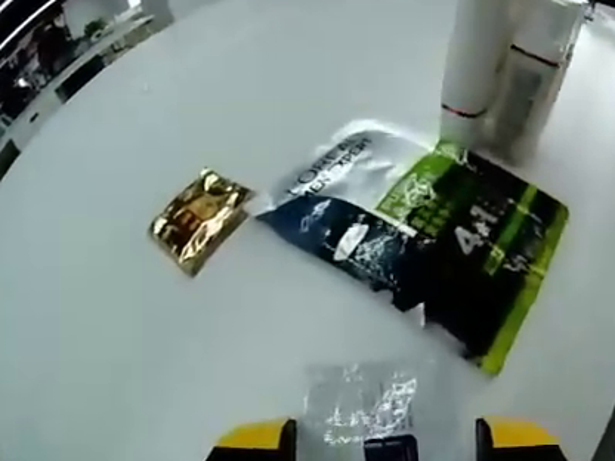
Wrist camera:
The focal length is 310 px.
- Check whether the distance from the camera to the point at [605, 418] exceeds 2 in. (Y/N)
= Y
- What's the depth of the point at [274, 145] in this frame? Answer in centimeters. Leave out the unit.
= 22.2
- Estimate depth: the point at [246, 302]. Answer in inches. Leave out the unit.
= 6.1
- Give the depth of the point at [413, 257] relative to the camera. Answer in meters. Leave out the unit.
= 0.144
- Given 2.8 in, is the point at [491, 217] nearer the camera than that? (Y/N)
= N
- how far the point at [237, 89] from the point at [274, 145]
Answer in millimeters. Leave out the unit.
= 123
